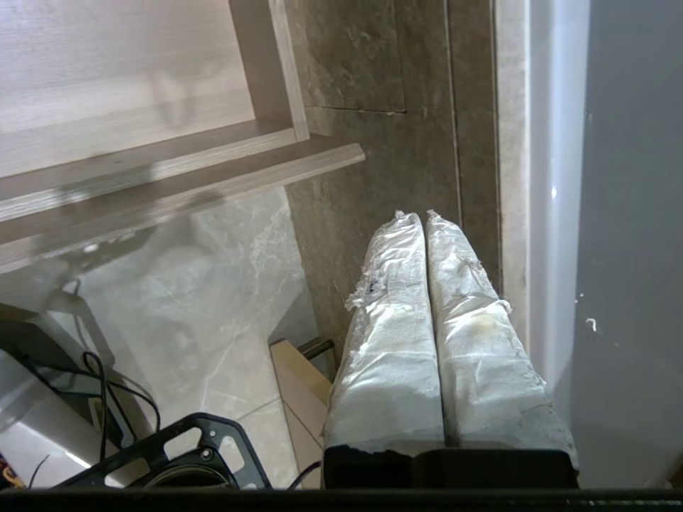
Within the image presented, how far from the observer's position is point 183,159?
1.652 ft

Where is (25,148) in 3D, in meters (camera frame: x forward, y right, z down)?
(0.525, -0.341, -0.116)

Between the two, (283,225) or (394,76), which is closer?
(394,76)

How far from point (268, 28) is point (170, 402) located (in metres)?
0.768

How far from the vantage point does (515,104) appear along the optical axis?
1.415ft

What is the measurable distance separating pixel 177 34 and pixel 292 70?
6.08 inches

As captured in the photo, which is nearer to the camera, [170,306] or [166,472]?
[166,472]

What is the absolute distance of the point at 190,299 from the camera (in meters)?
0.940

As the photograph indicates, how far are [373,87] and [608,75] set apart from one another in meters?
0.271

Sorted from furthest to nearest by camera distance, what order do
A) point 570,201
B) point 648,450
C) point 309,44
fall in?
point 648,450 → point 309,44 → point 570,201

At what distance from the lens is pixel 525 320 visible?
1.760 ft

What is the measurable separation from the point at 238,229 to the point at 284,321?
25.0 centimetres

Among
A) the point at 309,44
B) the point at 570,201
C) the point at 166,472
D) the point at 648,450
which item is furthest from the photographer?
the point at 648,450

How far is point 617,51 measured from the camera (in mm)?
455

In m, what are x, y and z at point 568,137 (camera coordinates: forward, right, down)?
(0.449, 0.233, -0.122)

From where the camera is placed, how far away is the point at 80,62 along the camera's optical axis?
53.3 centimetres

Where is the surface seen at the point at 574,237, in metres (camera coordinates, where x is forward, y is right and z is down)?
(0.504, 0.268, -0.022)

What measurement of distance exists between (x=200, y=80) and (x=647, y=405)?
3.067 feet

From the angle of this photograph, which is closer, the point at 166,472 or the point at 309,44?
the point at 166,472

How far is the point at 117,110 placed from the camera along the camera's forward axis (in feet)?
1.849

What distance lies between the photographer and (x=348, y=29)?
23.21 inches

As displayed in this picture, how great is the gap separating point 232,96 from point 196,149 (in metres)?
0.140

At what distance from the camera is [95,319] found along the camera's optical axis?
855mm
